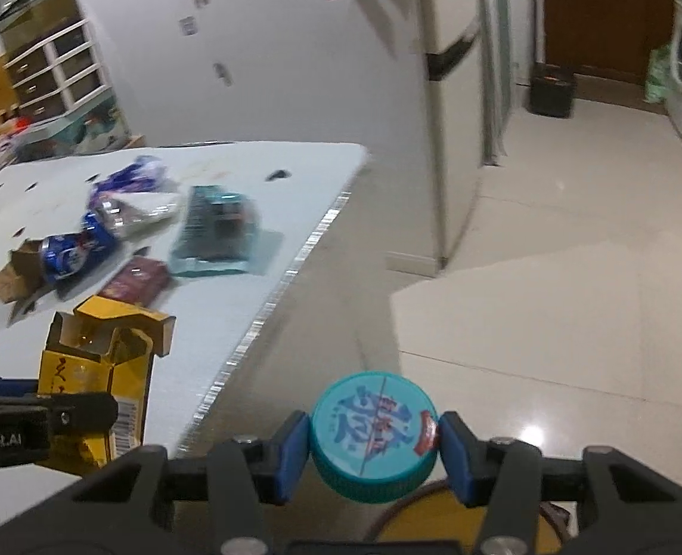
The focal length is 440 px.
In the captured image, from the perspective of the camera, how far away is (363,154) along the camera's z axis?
526 mm

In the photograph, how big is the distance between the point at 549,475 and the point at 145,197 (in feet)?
1.762

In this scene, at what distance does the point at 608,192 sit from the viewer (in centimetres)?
154.1

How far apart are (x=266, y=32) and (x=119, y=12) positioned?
0.578 meters

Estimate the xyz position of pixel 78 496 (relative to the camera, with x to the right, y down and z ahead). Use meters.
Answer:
(-0.050, 0.039, 0.065)

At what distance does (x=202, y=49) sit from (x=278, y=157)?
32.16 inches

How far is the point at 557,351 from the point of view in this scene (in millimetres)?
1094

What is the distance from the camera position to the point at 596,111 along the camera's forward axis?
2.085m

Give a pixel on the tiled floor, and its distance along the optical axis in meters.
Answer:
(577, 316), 1.157 meters

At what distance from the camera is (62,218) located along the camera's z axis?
61.9 centimetres

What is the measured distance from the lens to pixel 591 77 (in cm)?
236.4

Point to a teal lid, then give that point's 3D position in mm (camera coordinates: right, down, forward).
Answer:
(373, 429), at (9, 44, 124)

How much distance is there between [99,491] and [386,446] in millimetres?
79

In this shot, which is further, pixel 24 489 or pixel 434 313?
pixel 434 313

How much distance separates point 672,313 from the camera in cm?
108.2

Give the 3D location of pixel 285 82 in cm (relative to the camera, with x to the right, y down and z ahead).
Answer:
(-15.6, -52.4, 110.7)

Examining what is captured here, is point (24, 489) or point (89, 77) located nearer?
point (24, 489)

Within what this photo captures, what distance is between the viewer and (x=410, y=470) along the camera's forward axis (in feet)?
0.376

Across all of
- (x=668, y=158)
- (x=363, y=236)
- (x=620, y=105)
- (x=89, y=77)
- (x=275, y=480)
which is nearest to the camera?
(x=275, y=480)
